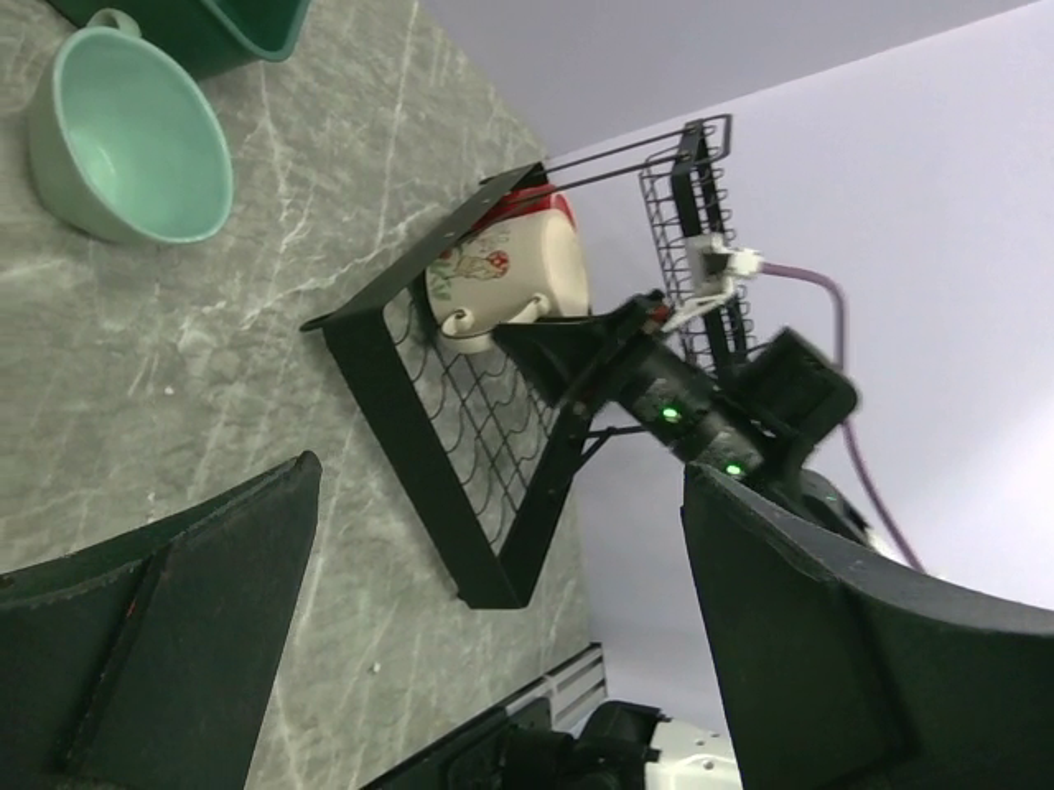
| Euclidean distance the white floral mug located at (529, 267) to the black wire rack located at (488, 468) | 0.201 metres |
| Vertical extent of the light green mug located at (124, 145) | 0.061 metres |
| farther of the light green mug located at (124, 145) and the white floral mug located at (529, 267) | the white floral mug |
